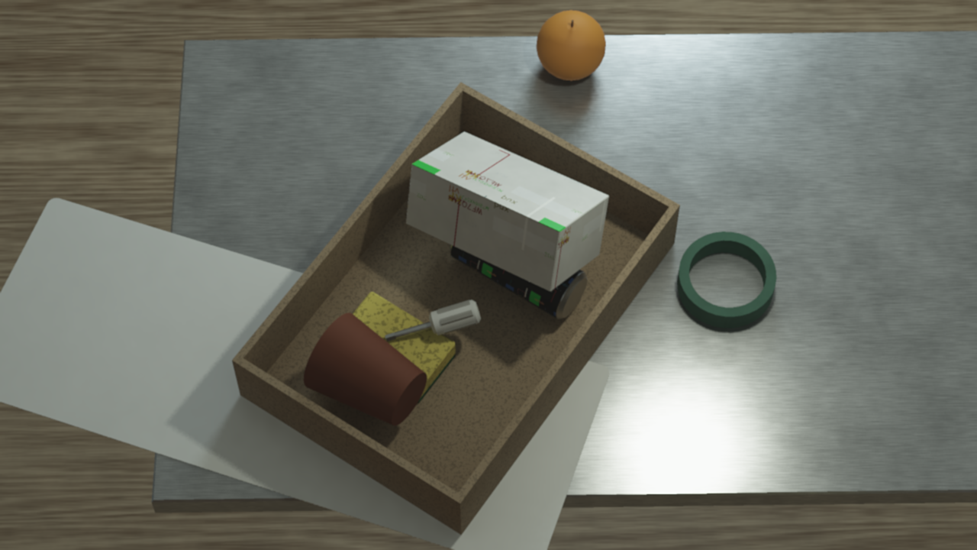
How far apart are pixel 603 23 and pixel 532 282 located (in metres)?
1.38

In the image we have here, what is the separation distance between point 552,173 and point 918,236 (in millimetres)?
391

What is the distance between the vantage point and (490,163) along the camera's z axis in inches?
80.42

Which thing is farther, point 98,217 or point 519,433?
point 98,217

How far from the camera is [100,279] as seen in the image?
2117mm

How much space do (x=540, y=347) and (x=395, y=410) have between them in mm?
187

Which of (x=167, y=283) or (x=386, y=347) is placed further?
(x=167, y=283)

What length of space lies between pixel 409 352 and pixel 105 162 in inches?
50.27

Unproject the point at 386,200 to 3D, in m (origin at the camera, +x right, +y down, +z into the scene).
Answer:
(-0.101, -0.074, 2.108)

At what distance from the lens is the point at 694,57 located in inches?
88.49

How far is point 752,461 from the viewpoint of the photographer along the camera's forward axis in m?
2.02

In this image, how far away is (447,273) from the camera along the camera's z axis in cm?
211.5

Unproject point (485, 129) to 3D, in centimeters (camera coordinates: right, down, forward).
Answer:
(-0.4, -14.9, 217.1)

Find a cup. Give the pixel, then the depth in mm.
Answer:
[364, 371], 1958 mm

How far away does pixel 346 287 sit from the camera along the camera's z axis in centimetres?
210.8

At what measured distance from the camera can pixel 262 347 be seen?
2.02 m

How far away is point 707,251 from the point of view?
212.2 centimetres

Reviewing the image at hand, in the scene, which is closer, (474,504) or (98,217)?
(474,504)
